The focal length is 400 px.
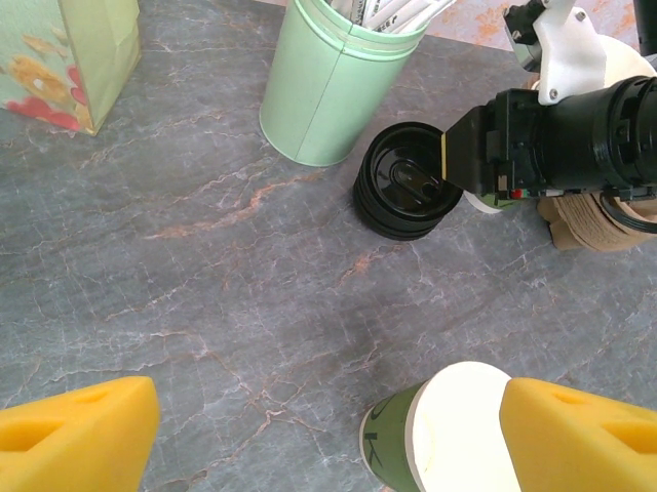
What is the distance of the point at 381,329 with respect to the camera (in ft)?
1.156

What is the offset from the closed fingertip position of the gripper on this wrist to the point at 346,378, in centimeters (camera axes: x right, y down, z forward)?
(1.7, 7.2, 23.1)

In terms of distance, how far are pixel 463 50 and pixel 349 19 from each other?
38.1 centimetres

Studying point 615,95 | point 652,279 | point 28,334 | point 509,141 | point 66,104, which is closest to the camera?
point 615,95

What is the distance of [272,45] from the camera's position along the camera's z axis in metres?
0.457

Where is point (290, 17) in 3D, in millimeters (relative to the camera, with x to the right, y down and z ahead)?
(-25, -173, 302)

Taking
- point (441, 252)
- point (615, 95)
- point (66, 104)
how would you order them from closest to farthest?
point (615, 95) < point (66, 104) < point (441, 252)

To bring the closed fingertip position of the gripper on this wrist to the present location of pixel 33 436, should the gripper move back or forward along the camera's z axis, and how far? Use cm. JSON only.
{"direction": "back", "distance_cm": 2.2}

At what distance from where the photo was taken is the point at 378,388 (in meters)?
0.329

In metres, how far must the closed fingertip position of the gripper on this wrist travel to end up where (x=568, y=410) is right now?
0.048

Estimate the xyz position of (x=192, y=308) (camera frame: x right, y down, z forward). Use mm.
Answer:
(-101, 47, 311)

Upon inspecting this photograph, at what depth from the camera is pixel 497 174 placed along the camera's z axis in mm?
268

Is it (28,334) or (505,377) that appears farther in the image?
(28,334)

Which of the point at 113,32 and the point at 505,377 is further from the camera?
the point at 113,32

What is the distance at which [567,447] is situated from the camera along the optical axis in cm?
7.0

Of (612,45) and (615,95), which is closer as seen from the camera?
(615,95)

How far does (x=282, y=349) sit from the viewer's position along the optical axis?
12.55 inches

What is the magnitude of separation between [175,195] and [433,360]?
0.876 ft

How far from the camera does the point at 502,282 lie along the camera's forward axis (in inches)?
16.41

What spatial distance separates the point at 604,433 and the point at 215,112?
0.396 meters

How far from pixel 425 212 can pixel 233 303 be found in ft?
0.587

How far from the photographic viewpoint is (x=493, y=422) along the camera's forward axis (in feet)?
0.759

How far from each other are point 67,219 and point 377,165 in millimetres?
251

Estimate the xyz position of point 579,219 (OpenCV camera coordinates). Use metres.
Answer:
(0.260, -0.028, 0.407)

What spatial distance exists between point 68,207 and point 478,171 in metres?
0.309

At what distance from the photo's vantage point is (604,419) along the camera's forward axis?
0.070 meters

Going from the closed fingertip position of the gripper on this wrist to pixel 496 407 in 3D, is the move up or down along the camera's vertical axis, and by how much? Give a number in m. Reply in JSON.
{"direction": "down", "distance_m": 0.060}
